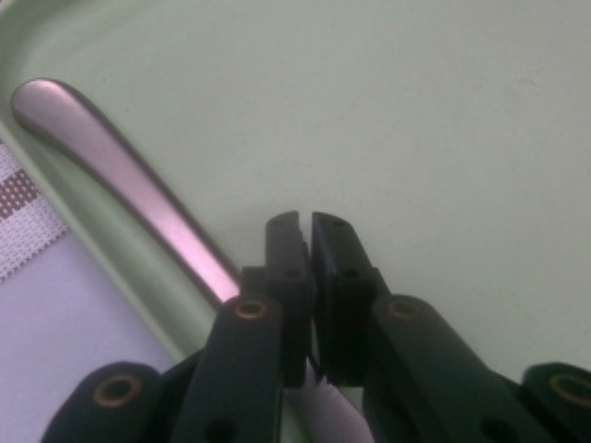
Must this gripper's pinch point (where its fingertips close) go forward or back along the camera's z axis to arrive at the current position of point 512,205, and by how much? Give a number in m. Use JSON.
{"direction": "forward", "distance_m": 0.018}

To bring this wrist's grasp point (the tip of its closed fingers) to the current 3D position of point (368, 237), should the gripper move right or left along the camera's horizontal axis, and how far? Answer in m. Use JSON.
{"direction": "right", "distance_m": 0.021}

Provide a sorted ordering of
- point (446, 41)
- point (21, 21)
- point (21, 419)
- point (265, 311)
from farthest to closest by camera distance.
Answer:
1. point (446, 41)
2. point (21, 21)
3. point (21, 419)
4. point (265, 311)

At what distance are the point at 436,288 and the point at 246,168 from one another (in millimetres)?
67

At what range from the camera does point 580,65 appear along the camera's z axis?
153mm

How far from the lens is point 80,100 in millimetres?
121

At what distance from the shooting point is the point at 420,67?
143 mm

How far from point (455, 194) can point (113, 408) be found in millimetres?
114

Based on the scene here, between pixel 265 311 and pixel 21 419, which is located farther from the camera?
pixel 21 419

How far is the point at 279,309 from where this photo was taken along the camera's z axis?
6.7 cm

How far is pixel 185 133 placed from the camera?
0.124 meters

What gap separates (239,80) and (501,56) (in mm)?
95

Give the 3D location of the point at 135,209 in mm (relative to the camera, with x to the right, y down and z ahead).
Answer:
(-47, -3, 113)

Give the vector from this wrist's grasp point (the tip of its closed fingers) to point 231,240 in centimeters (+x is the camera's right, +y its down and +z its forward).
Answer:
(-2.0, -0.2, 0.3)

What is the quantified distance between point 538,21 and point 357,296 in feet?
0.479

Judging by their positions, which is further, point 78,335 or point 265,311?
point 78,335

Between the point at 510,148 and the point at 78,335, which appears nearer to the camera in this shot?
the point at 78,335

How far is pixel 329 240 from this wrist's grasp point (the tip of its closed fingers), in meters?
0.029

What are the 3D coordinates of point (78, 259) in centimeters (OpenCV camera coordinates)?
(-6.2, 1.1, 11.1)

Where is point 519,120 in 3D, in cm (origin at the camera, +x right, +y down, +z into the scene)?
(7.6, -3.4, 14.2)

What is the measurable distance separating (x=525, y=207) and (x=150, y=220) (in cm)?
11.6

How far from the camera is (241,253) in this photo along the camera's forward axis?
0.116 metres

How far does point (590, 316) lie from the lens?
0.408 feet

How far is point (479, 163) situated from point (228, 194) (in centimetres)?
8.2

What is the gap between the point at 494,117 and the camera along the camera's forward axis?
0.141 m

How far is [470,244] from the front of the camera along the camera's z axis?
0.414 ft

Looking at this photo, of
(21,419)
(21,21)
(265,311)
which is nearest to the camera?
(265,311)
